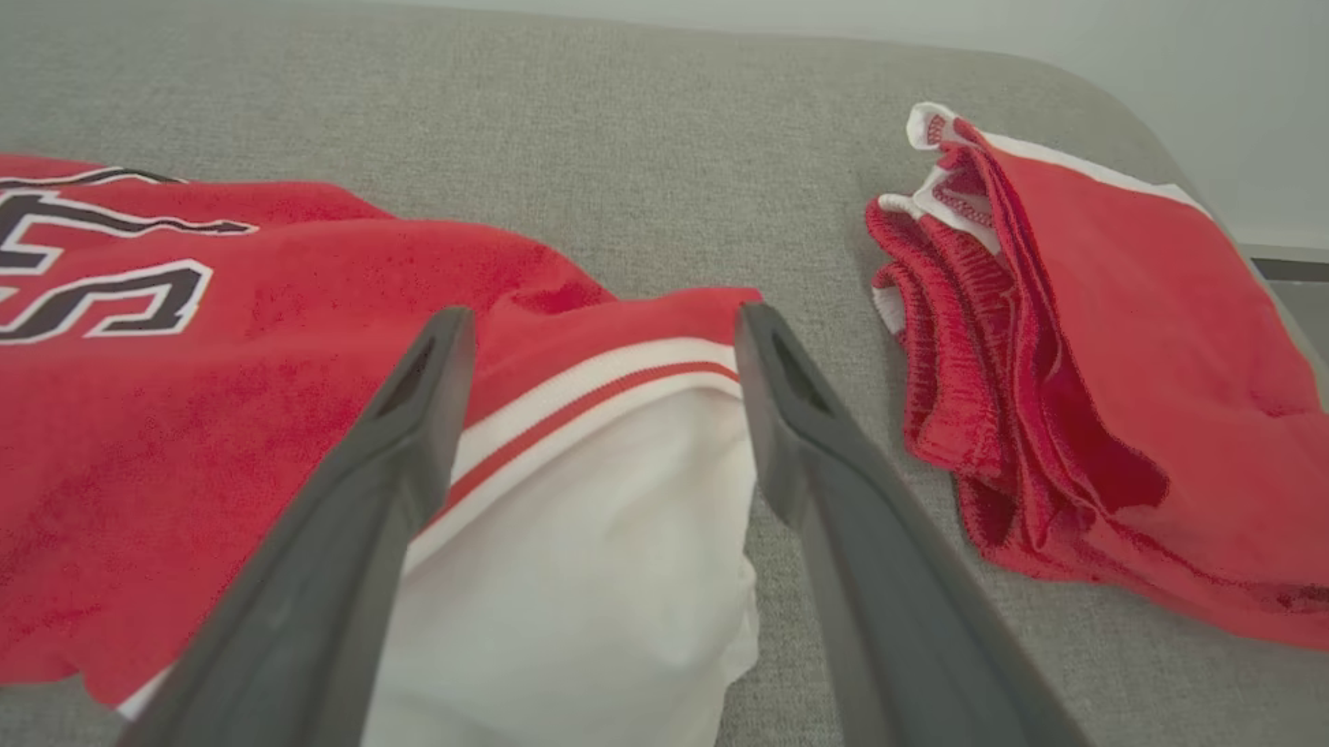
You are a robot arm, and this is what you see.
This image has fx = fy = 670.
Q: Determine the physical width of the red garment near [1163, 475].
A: Looks like 18.2 cm.
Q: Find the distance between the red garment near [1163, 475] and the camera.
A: Looks like 15.0 cm.
